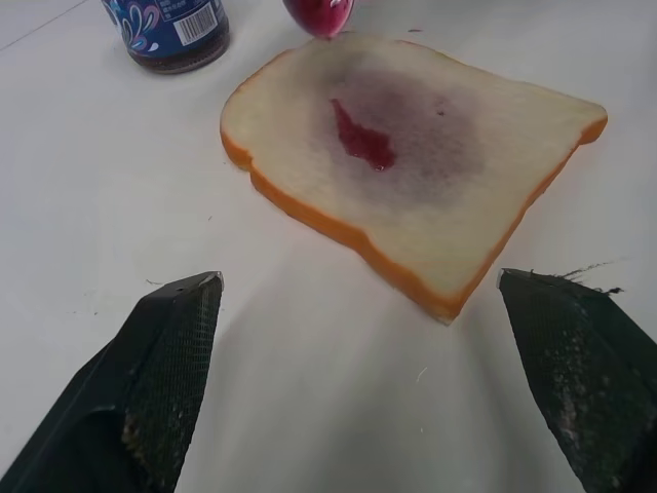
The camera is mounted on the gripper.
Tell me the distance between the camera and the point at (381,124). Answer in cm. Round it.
16 cm

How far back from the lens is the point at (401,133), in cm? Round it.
15 cm

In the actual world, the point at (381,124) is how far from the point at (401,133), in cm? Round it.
1 cm

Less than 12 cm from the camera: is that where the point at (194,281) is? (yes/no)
Yes

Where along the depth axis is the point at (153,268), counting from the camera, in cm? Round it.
15 cm

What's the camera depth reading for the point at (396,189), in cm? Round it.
14 cm

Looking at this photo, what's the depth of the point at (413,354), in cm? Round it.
12 cm

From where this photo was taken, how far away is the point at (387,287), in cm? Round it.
13 cm

